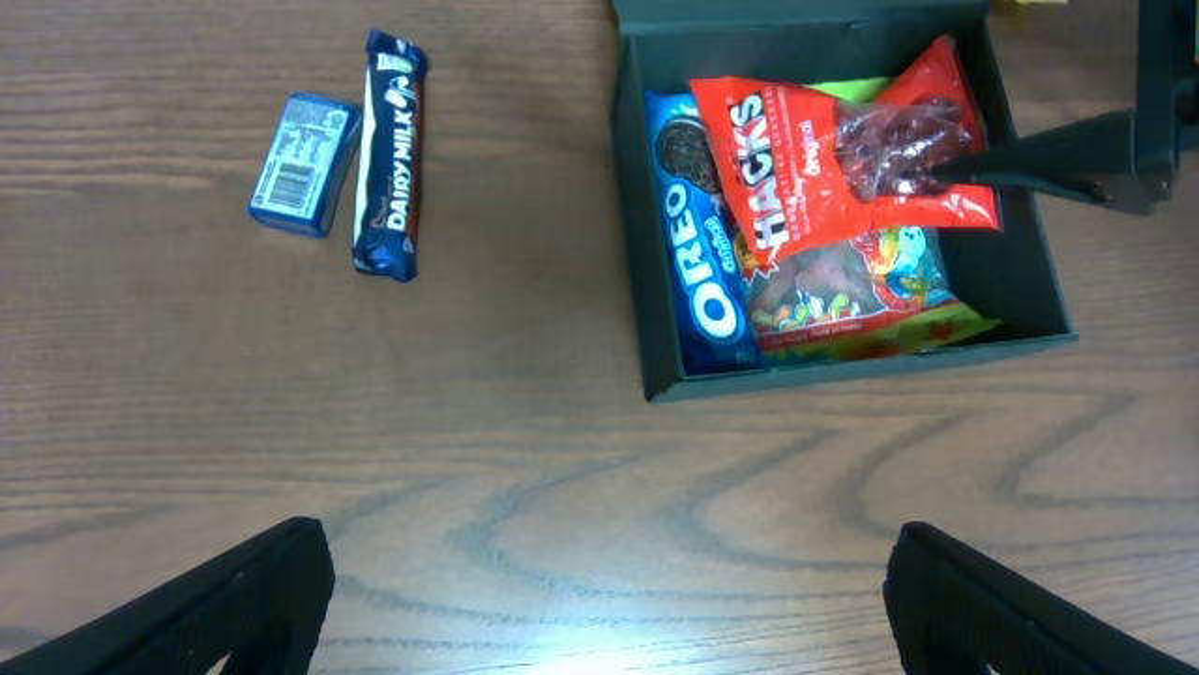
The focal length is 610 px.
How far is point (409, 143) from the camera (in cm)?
34.3
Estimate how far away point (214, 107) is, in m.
0.365
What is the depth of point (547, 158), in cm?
37.4
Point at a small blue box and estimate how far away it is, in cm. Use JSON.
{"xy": [302, 177], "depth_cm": 33.5}
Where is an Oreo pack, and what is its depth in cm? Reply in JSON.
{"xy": [718, 340], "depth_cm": 31.2}
